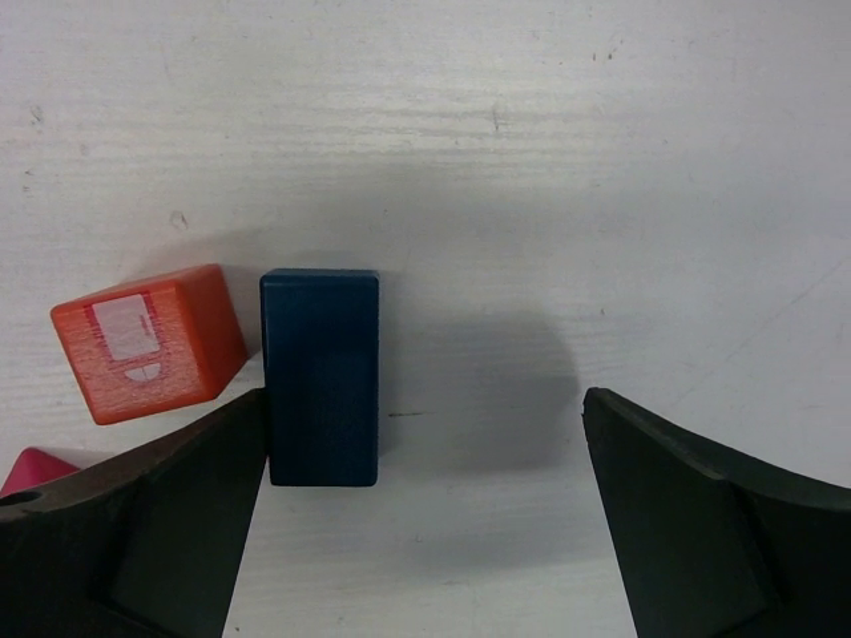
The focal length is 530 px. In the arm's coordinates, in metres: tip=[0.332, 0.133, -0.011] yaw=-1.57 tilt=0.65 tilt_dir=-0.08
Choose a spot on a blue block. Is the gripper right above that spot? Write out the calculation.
Blue block: at (321, 313)
Where the gripper would land: (430, 384)
Offset right in the image ≈ -0.028 m
Offset up in the image ≈ 0.026 m
Image right, in the arm's axes = (cos(yaw), sin(yaw)) = (cos(-1.57), sin(-1.57)) = (0.001, -1.000)
Image up, in the arm's axes = (-sin(yaw), cos(yaw)) = (1.000, 0.001)
Move = offset right × image right + offset up × image up = -0.028 × (0.001, -1.000) + 0.026 × (1.000, 0.001) = (0.026, 0.028) m
Target = tip + move = (0.332, 0.133) + (0.026, 0.028) = (0.358, 0.161) m
Distance to move = √(0.026² + 0.028²) = 0.038 m
Lined up (within 0.02 m)? 0.038 ≥ 0.02, so no
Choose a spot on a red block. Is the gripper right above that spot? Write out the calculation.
Red block: at (36, 468)
Where the gripper would land: (430, 384)
Offset right in the image ≈ -0.111 m
Offset up in the image ≈ -0.020 m
Image right, in the arm's axes = (cos(yaw), sin(yaw)) = (cos(-1.57), sin(-1.57)) = (0.001, -1.000)
Image up, in the arm's axes = (-sin(yaw), cos(yaw)) = (1.000, 0.001)
Move = offset right × image right + offset up × image up = -0.111 × (0.001, -1.000) + (-0.020) × (1.000, 0.001) = (-0.020, 0.111) m
Target = tip + move = (0.332, 0.133) + (-0.020, 0.111) = (0.312, 0.244) m
Distance to move = √((-0.020)² + 0.111²) = 0.113 m
Lined up (within 0.02 m)? 0.113 ≥ 0.02, so no
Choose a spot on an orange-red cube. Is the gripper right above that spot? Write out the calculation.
Orange-red cube: at (154, 344)
Where the gripper would land: (430, 384)
Offset right in the image ≈ -0.063 m
Offset up in the image ≈ 0.022 m
Image right, in the arm's axes = (cos(yaw), sin(yaw)) = (cos(-1.57), sin(-1.57)) = (0.001, -1.000)
Image up, in the arm's axes = (-sin(yaw), cos(yaw)) = (1.000, 0.001)
Move = offset right × image right + offset up × image up = -0.063 × (0.001, -1.000) + 0.022 × (1.000, 0.001) = (0.022, 0.063) m
Target = tip + move = (0.332, 0.133) + (0.022, 0.063) = (0.354, 0.196) m
Distance to move = √(0.022² + 0.063²) = 0.067 m
Lined up (within 0.02 m)? 0.067 ≥ 0.02, so no
